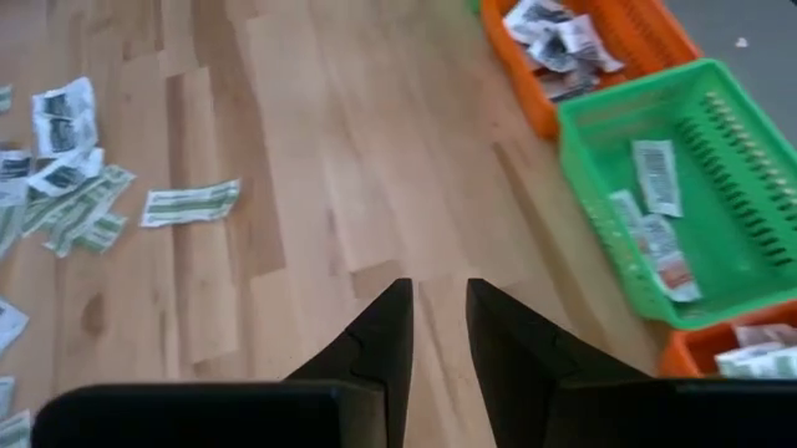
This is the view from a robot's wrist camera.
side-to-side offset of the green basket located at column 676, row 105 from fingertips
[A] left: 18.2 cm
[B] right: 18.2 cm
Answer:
B
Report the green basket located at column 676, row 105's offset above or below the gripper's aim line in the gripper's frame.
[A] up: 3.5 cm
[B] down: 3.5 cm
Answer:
A
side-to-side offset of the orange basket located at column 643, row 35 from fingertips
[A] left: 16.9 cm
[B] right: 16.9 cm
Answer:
B
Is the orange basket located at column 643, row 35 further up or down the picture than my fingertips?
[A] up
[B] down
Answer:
A
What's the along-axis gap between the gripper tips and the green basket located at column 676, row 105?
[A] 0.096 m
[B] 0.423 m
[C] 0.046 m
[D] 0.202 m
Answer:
D
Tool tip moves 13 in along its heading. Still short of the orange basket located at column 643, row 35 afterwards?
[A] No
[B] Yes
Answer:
A
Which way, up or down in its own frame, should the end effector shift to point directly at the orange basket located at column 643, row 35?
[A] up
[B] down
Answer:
A
